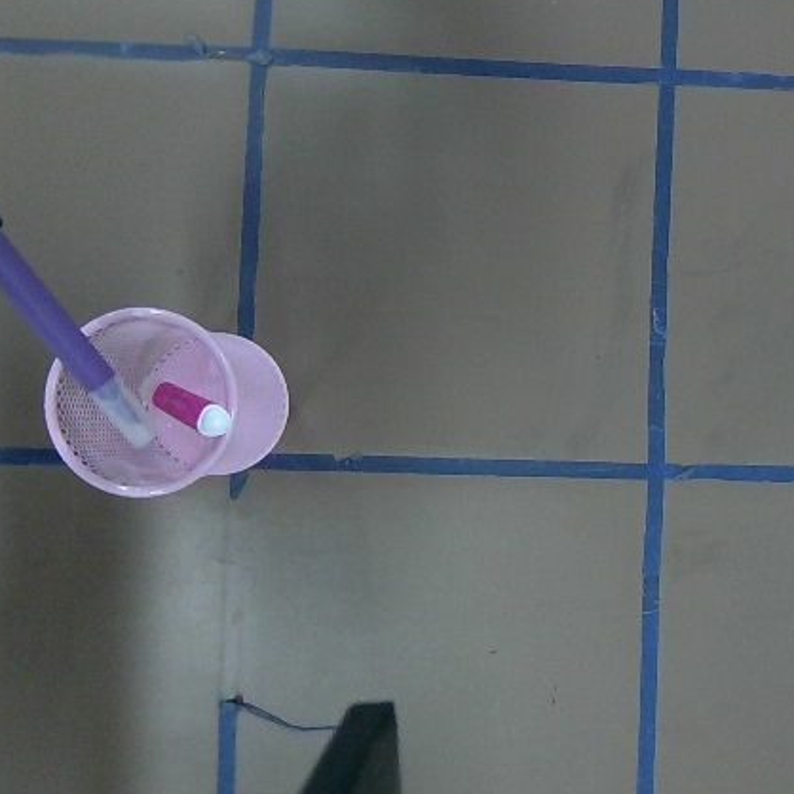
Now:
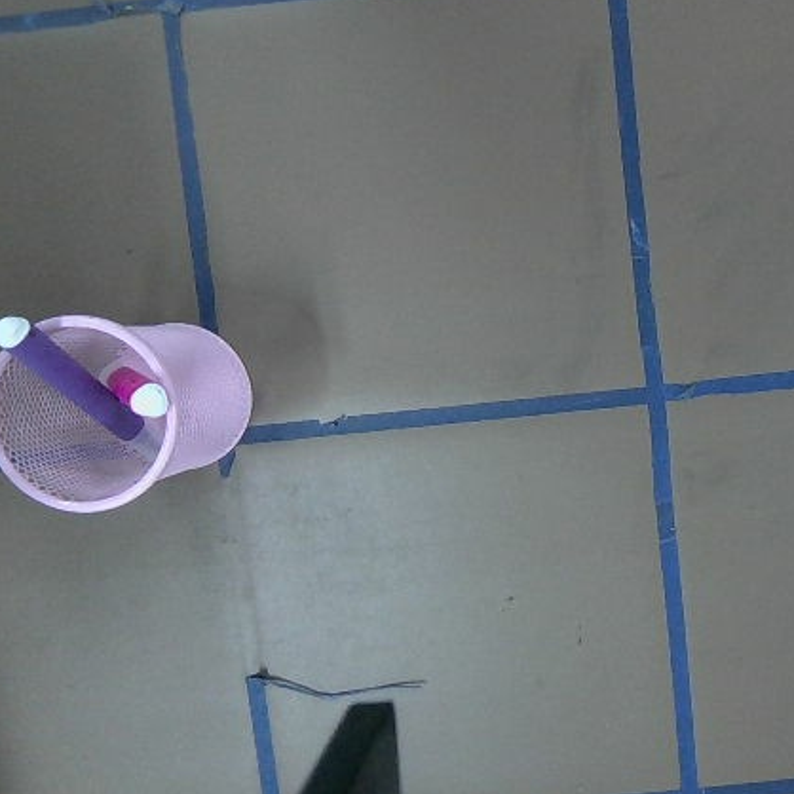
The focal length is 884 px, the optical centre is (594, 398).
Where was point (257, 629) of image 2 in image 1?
[238, 653]
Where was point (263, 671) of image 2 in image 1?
[238, 697]
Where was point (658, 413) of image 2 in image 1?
[655, 489]
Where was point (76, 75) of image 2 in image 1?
[159, 105]
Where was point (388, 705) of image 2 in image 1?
on the gripper
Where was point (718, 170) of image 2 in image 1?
[737, 275]
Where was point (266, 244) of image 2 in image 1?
[312, 284]
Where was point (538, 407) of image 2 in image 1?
[544, 469]
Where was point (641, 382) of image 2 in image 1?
[643, 458]
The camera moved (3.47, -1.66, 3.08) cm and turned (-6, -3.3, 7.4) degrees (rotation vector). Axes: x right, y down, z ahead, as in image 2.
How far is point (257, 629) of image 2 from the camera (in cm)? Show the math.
Match in image 1: (238, 653)
Lens distortion: small
With the camera's turn undone = (238, 653) rotated by (6, 3.3, -7.4) degrees = (332, 590)
Disparity in x = 332 - 257 = 75 px
Pixels from centre = 332 - 594 = -262 px
Depth = (focal length * move right - pixels from centre * move ahead) / disparity = (884 * 3.47 - (-262) * 3.08) / 75 = (3067.48 - (-806.96)) / 75 = 3874.44 / 75 = 51.7 cm
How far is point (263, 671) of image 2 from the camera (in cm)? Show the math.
Match in image 1: (238, 697)
Lens distortion: small
With the camera's turn undone = (238, 697) rotated by (6, 3.3, -7.4) degrees = (339, 630)
Disparity in x = 339 - 263 = 76 px
Pixels from centre = 339 - 594 = -255 px
Depth = (focal length * move right - pixels from centre * move ahead) / disparity = (884 * 3.47 - (-255) * 3.08) / 76 = (3067.48 - (-785.4)) / 76 = 3852.88 / 76 = 50.7 cm
